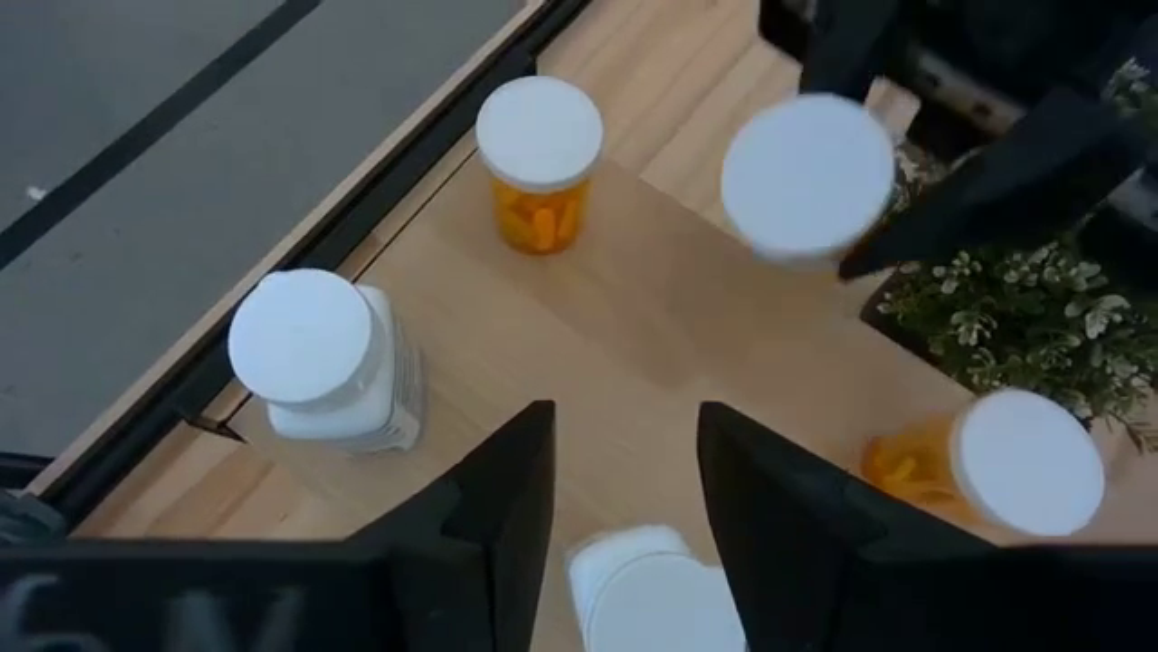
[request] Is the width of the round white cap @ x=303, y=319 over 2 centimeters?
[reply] yes
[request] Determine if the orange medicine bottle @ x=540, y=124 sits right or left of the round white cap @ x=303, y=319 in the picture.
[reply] right
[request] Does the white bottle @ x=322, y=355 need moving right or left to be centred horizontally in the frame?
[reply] right
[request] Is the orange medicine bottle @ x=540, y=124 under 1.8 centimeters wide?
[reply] no
